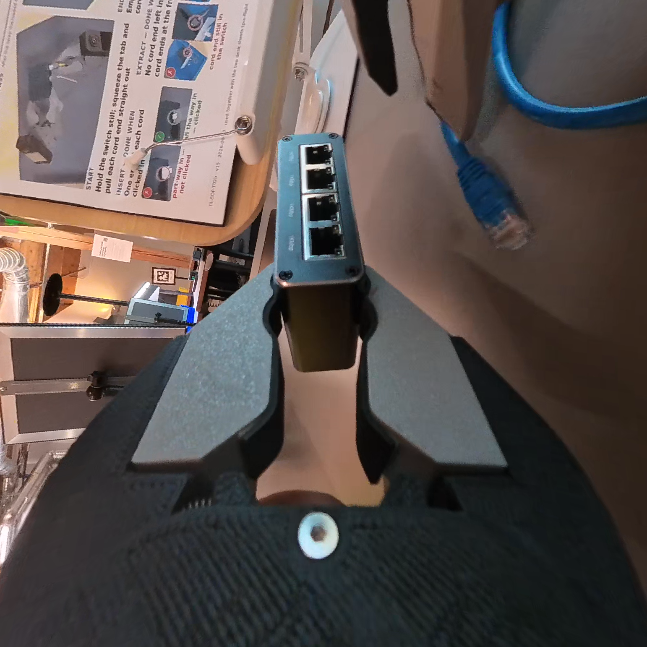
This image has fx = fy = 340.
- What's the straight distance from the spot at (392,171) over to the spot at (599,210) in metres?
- Looks like 0.134 m.
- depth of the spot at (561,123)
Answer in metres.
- Its depth is about 0.111 m.
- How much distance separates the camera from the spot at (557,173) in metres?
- The depth is 0.117 m.
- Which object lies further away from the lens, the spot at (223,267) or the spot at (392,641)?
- The spot at (223,267) is further away.
